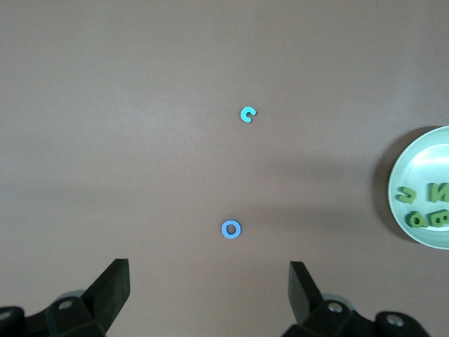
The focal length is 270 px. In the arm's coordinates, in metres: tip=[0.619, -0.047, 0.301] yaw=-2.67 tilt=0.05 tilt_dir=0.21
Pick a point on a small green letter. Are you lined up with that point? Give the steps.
Small green letter: pixel (415, 220)
Where the gripper would land: (230, 194)
Gap right in the picture ≈ 0.309 m
Gap up in the picture ≈ -0.048 m
Picture right, in the arm's axes = (cos(yaw), sin(yaw)) = (cos(-2.67), sin(-2.67)) = (-0.891, -0.454)
Picture up, in the arm's axes = (-sin(yaw), cos(yaw)) = (0.454, -0.891)
Move = gap right × picture right + gap up × picture up = 0.309 × (-0.891, -0.454) + (-0.048) × (0.454, -0.891) = (-0.297, -0.098) m
Target = tip + move = (0.619, -0.047) + (-0.297, -0.098) = (0.322, -0.145) m
Length of the move = √((-0.297)² + (-0.098)²) = 0.313 m
Lined up (within 0.02 m)? 0.313 ≥ 0.02, so no
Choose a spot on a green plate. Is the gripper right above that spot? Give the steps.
Green plate: pixel (418, 184)
Where the gripper would land: (230, 194)
Gap right in the picture ≈ 0.310 m
Gap up in the picture ≈ 0.015 m
Picture right, in the arm's axes = (cos(yaw), sin(yaw)) = (cos(-2.67), sin(-2.67)) = (-0.891, -0.454)
Picture up, in the arm's axes = (-sin(yaw), cos(yaw)) = (0.454, -0.891)
Move = gap right × picture right + gap up × picture up = 0.310 × (-0.891, -0.454) + 0.015 × (0.454, -0.891) = (-0.269, -0.154) m
Target = tip + move = (0.619, -0.047) + (-0.269, -0.154) = (0.350, -0.201) m
Length of the move = √((-0.269)² + (-0.154)²) = 0.310 m
Lined up (within 0.02 m)? 0.310 ≥ 0.02, so no
